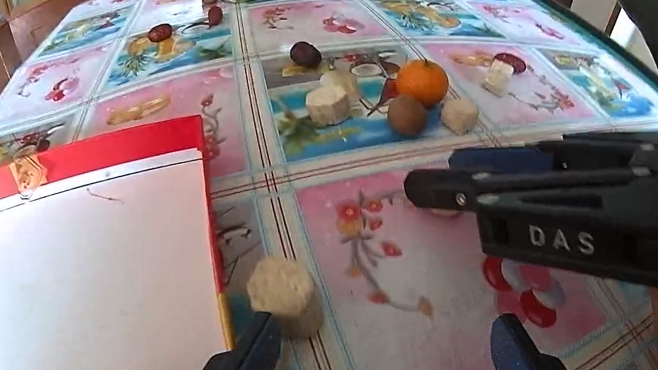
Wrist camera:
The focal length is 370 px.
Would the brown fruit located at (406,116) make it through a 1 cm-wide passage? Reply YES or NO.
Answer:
NO
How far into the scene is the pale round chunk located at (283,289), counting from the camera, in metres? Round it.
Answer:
Around 0.12 m
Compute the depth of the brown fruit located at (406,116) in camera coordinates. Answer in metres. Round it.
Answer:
Around 0.21 m
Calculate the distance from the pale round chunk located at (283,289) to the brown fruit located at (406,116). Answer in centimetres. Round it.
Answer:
Around 13 cm
